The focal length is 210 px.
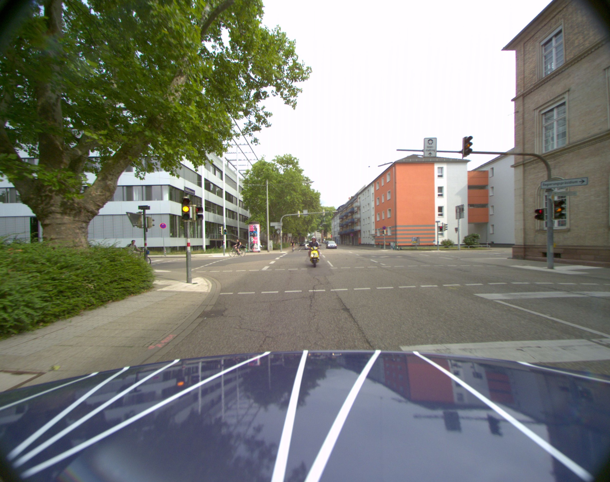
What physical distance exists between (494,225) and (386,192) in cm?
1588

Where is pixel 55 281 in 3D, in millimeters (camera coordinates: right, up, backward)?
(-4641, -708, -3972)

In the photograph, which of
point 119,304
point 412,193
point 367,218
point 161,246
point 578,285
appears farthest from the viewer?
point 367,218

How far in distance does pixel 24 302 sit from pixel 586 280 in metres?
15.7

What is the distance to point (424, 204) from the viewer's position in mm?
30022

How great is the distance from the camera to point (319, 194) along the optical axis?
38140 mm

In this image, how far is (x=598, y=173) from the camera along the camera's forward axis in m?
9.73

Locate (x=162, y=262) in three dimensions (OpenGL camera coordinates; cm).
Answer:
(-1131, -150, -1685)

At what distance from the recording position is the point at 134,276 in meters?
5.97

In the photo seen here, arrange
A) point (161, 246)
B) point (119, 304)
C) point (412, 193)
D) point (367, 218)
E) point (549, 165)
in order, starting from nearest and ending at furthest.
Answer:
point (119, 304) → point (549, 165) → point (161, 246) → point (412, 193) → point (367, 218)

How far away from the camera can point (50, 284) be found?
3.98 m

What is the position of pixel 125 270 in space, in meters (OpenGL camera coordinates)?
(-4.66, -0.71, -5.52)

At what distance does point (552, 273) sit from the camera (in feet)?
30.3

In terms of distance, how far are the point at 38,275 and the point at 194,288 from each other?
4.03 metres

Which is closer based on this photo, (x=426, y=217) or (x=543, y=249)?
(x=543, y=249)

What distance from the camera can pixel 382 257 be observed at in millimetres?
17758

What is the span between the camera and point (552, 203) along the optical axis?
9.63m

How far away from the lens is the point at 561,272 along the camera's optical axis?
946 centimetres

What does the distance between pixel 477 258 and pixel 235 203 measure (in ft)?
161

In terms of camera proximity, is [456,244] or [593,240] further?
[456,244]

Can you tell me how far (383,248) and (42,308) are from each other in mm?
34982

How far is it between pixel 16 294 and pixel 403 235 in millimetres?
32437

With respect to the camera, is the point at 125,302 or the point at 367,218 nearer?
the point at 125,302
